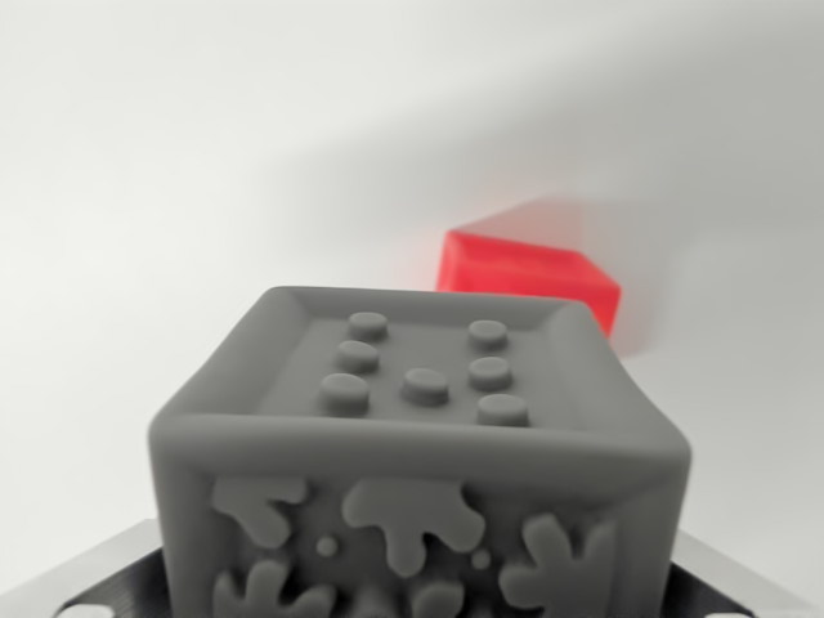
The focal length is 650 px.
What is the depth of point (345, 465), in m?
0.071
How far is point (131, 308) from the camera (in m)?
0.263
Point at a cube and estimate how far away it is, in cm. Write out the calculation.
Position in the image: (379, 453)
Edges: (151, 453), (689, 453)
Apparent size = 689 - 151 = 538 px
Actual size ≈ 5.9 cm
Distance from the camera = focal length · actual size / apparent size = 650 · 5.9 / 538 = 7.1 cm
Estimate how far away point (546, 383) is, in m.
0.086
